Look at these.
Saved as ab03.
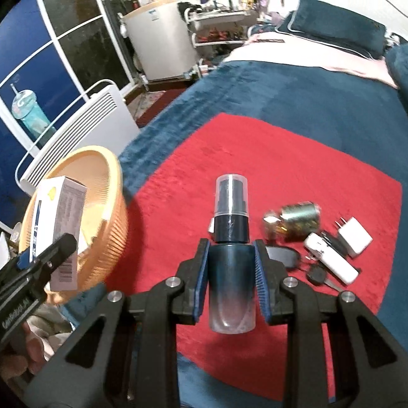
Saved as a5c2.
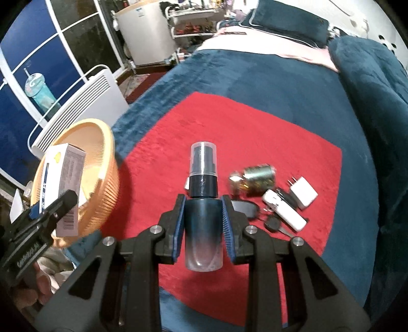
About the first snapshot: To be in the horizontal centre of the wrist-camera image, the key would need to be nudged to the left.
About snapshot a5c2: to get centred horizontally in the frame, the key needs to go left.
